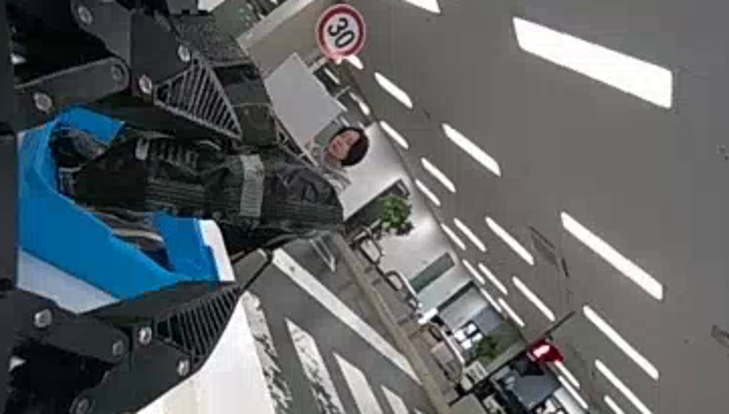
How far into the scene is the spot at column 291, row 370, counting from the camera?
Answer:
~282 centimetres
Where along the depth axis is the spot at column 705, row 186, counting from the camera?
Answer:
~255 centimetres
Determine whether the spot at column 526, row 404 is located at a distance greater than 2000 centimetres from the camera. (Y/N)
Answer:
N
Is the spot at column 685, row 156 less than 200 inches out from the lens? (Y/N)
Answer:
Y
